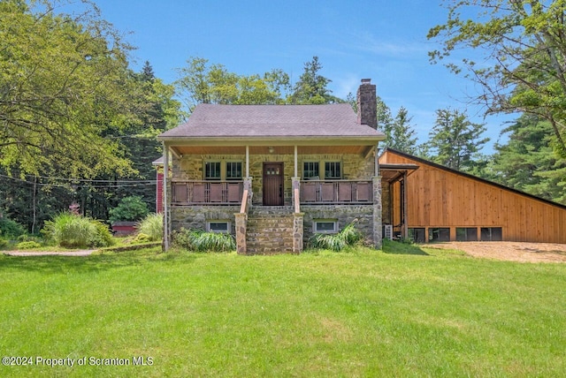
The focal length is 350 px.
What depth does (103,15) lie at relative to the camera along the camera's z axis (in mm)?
11352

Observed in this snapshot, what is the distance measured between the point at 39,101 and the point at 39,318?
7623 mm

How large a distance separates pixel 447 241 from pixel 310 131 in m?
8.60

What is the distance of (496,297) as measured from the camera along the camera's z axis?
19.0 feet

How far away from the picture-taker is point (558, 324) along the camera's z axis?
4.55 m

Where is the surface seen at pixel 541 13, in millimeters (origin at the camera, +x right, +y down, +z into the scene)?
(8242, -5593, 11250)

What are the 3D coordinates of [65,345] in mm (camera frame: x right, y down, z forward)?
(-2292, 1651, 3713)

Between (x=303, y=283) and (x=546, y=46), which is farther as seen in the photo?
(x=546, y=46)

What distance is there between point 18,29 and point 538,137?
91.7 feet

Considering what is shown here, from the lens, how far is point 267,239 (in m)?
11.3

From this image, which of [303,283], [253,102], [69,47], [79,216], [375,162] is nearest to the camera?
[303,283]

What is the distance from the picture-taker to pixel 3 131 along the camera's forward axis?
32.9ft

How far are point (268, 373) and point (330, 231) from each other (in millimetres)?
9302

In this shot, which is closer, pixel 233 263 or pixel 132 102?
pixel 233 263

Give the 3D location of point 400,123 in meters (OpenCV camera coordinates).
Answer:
(12.62, -7.10, 38.03)

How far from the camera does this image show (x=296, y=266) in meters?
8.32

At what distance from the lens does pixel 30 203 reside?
23.1 m

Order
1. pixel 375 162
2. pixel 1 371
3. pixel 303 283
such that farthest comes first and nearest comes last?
1. pixel 375 162
2. pixel 303 283
3. pixel 1 371

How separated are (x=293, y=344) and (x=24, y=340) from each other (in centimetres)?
294

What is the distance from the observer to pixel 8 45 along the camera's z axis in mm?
9141

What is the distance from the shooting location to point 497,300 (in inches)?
220

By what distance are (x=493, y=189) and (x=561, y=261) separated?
244 inches

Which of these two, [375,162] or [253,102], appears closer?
[375,162]
